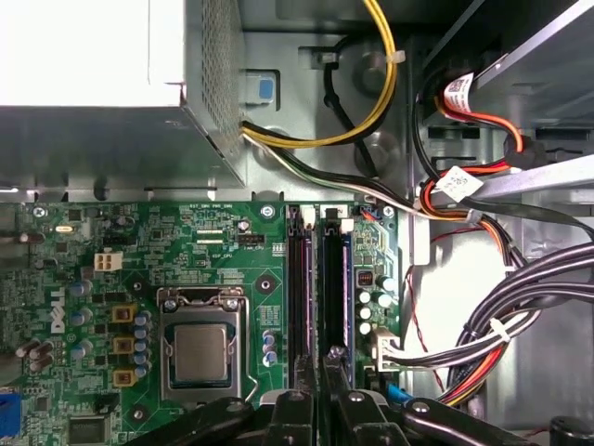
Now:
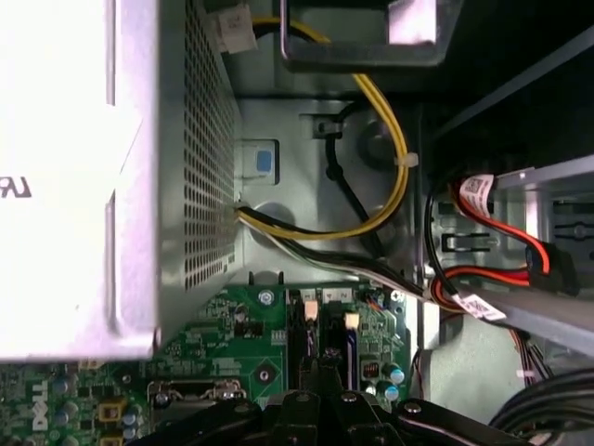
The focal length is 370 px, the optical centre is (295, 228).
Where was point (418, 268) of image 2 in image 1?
[409, 190]
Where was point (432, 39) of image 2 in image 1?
out of view
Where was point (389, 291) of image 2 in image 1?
[382, 207]
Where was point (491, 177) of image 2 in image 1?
[471, 75]
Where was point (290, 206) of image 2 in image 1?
[290, 131]
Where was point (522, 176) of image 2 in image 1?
[498, 66]
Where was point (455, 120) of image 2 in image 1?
[442, 42]
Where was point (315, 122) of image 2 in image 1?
[313, 54]
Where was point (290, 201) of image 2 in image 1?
[290, 126]
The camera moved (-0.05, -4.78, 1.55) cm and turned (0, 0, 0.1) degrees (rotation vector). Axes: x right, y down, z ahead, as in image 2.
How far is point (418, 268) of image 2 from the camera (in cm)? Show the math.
In image 1: (409, 190)
Lens distortion: small
With the camera's turn undone = (409, 190) rotated by (0, 0, -0.1) degrees = (409, 190)
Parallax in y = 190 - 268 = -78 px
Pixels from centre = 190 - 228 = -38 px
Depth = (focal length * move down - pixels from centre * move ahead) / parallax = (370 * (-4.78) - (-38) * 1.55) / (-78) = (-1768.6 - (-58.9)) / (-78) = -1709.7 / (-78) = 21.9 cm
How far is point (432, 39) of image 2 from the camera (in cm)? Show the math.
In image 1: out of view, so can't triangulate
Estimated depth ~ 6.7 cm
